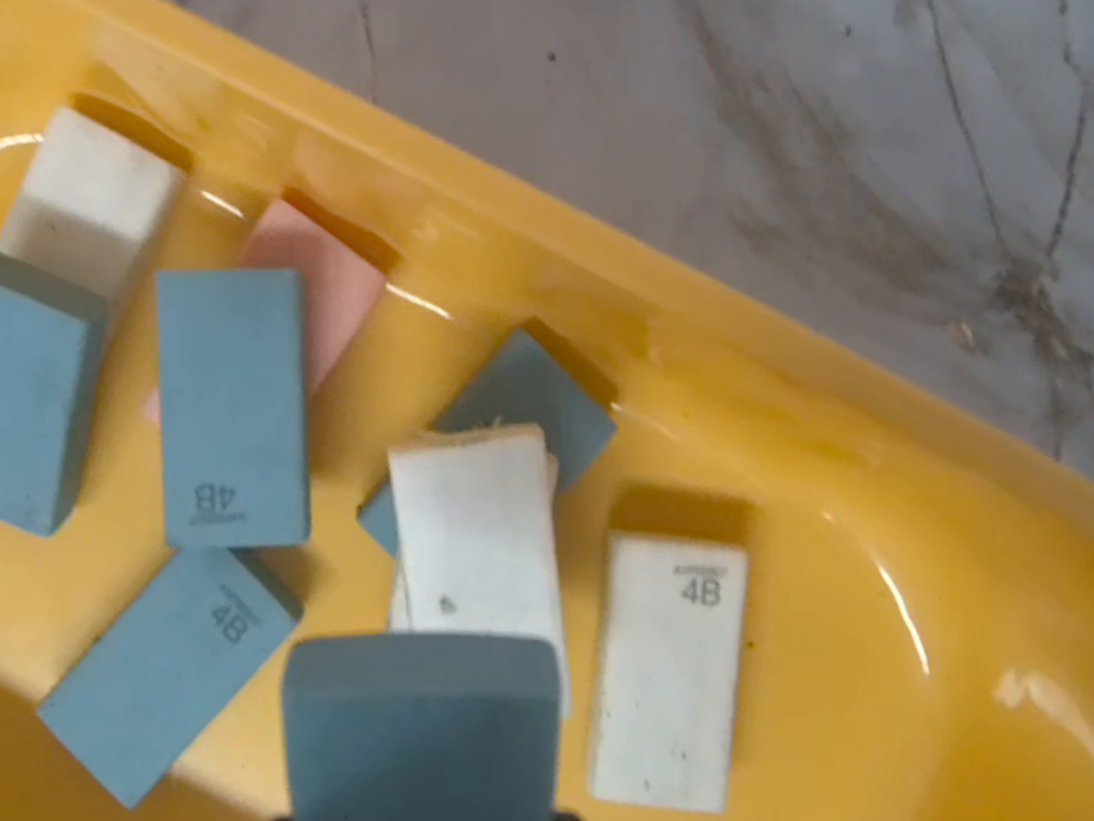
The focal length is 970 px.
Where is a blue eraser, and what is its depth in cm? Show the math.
Position in the image: (231, 452)
Edges: (162, 411), (305, 406)
Size in pixels = √((305 − 162)² + (411 − 406)²) = 143 px
Real size ≈ 2.4 cm
Distance = focal length × real size ÷ size in pixels = 970 × 2.4 ÷ 143 = 16.3 cm
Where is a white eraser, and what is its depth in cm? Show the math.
Position in the image: (669, 636)
Edges: (599, 666), (736, 678)
Size in pixels = √((736 − 599)² + (678 − 666)²) = 138 px
Real size ≈ 2.4 cm
Distance = focal length × real size ÷ size in pixels = 970 × 2.4 ÷ 138 = 16.9 cm
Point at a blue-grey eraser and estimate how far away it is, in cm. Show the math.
Position in the image: (173, 661)
Edges: (117, 618), (220, 709)
Size in pixels = √((220 − 117)² + (709 − 618)²) = 137 px
Real size ≈ 2.4 cm
Distance = focal length × real size ÷ size in pixels = 970 × 2.4 ÷ 137 = 17.0 cm
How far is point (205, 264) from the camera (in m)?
0.179
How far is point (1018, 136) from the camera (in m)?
0.183
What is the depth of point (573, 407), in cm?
17.1
